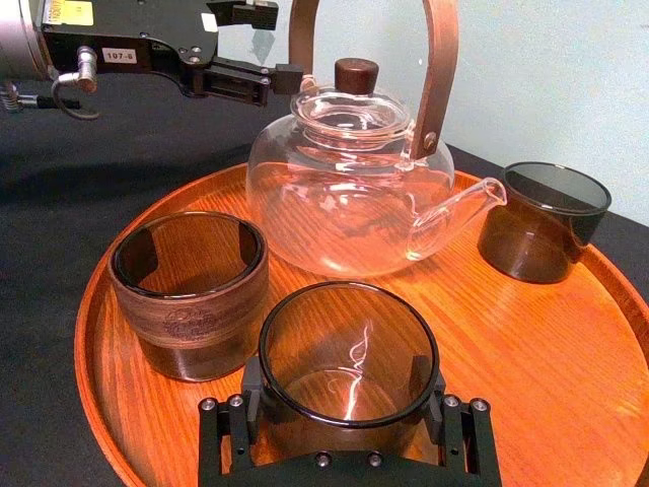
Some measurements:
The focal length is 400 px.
<question>Estimate depth: the surface at (164,392). No need to be exact.</question>
<answer>19 cm.</answer>
<question>Range to the tray at (568,335)? No need to be exact.</question>
<answer>23 cm.</answer>
<question>Can you see whether the surface at (282,439) or the teapot at (350,188) is farther from the camera?</question>
<answer>The teapot at (350,188).</answer>
<question>Which one's nearer, the surface at (72,158) or the surface at (538,341)?</question>
<answer>The surface at (538,341).</answer>
<question>Is it the surface at (453,272) or the surface at (535,425) that's farther from the camera?</question>
<answer>The surface at (453,272).</answer>
